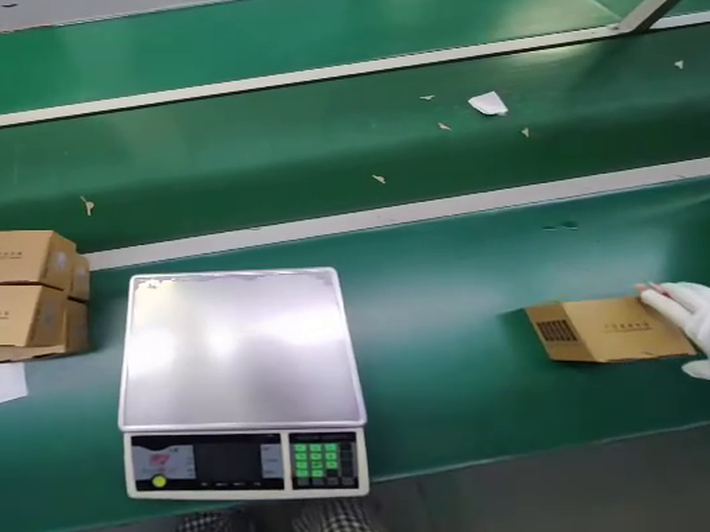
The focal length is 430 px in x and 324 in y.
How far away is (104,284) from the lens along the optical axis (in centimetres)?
59.1

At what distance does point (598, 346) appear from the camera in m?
0.682

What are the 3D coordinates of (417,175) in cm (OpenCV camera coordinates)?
(10.8, -21.6, 80.9)

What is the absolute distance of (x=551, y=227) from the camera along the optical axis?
0.798 metres

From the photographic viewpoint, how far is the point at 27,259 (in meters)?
0.439

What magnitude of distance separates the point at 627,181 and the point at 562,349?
42.4 cm

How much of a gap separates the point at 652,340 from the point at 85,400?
74.4 centimetres

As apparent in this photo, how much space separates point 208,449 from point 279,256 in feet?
1.047

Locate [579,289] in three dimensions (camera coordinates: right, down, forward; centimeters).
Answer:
(31.5, 3.0, 81.5)

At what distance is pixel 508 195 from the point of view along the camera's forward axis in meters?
0.840

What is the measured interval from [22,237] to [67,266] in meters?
0.092

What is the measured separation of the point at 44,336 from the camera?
18.33 inches

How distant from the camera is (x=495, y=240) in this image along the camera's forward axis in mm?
761

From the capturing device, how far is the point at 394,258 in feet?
2.317

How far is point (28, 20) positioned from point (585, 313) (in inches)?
28.32

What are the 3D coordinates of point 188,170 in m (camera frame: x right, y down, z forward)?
(-0.285, -0.213, 0.689)

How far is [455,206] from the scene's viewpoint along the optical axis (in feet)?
2.629
